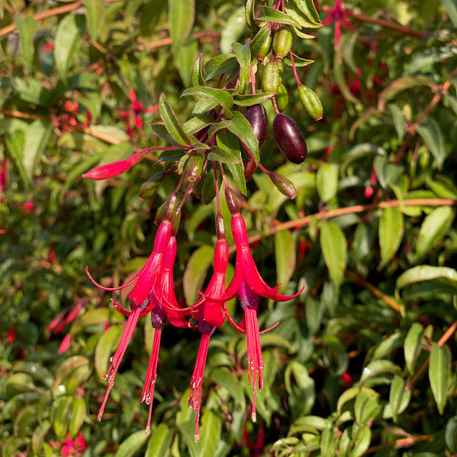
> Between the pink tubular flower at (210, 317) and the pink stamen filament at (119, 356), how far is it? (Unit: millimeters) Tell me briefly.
roughly 38 mm
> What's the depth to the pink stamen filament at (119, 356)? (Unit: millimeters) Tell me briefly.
About 266 mm.
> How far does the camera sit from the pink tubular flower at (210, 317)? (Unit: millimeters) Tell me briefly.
Roughly 251 mm from the viewpoint.
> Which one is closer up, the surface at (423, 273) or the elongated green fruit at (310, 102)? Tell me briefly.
Should be the elongated green fruit at (310, 102).
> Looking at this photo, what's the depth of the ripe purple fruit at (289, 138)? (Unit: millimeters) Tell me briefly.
Roughly 256 mm.
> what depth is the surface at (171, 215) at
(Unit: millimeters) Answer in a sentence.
The surface at (171, 215) sits about 253 mm away.
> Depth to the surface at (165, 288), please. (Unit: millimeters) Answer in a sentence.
The depth is 256 mm.
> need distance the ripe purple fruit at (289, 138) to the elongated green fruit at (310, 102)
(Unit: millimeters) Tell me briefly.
Approximately 17 mm.
